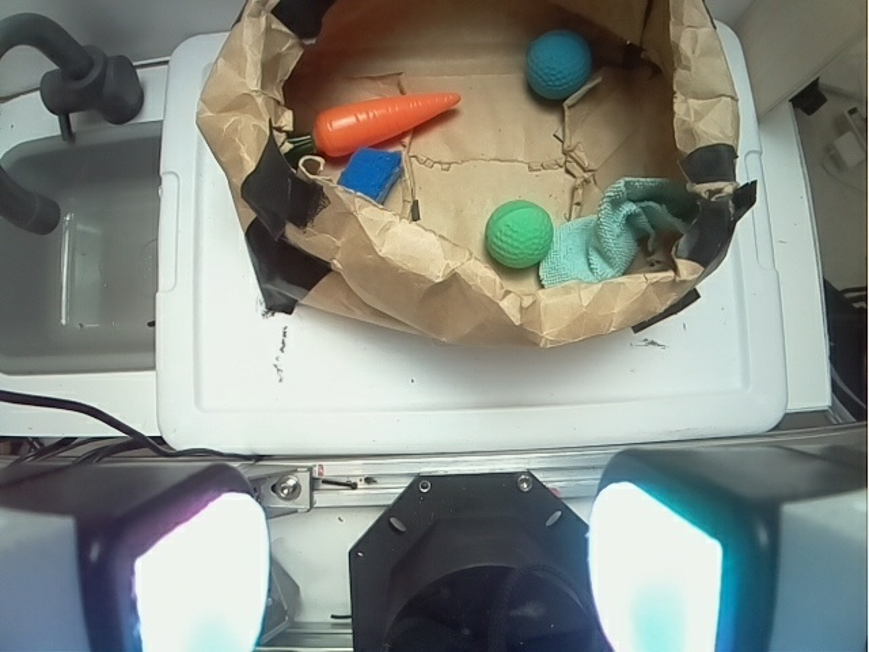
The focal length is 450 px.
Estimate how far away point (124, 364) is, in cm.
28.8
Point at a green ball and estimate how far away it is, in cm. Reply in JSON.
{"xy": [519, 235], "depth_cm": 26.7}
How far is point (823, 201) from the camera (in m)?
0.292
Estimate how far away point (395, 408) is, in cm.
27.9
